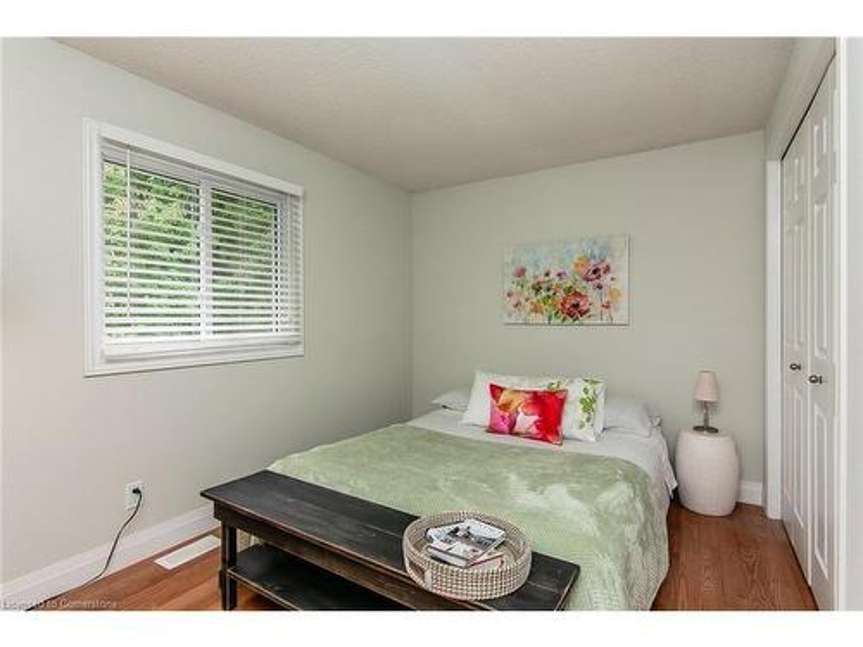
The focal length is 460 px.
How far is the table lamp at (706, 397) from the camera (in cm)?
266.2
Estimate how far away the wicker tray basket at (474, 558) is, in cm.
119.2
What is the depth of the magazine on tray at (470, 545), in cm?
131.0
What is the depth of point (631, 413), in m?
2.70
